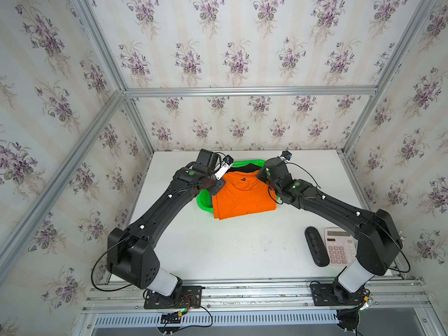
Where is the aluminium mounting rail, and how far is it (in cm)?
(411, 293), 76.8 cm
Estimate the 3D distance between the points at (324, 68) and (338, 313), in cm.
98.0
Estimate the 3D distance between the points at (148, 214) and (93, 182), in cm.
49.6
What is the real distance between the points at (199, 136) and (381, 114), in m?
0.948
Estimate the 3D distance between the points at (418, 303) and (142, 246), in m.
0.957
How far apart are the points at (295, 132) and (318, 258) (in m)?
0.675
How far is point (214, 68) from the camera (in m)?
0.919
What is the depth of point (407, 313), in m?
0.730
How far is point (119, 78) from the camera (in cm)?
90.2
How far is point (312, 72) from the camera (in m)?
0.934
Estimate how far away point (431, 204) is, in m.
0.747
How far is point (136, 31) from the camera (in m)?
0.788
